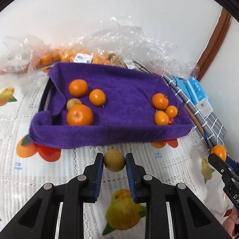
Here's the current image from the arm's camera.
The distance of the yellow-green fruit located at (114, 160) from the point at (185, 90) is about 39.2 cm.
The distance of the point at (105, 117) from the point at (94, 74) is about 14.2 cm.
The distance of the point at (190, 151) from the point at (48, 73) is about 38.1 cm.
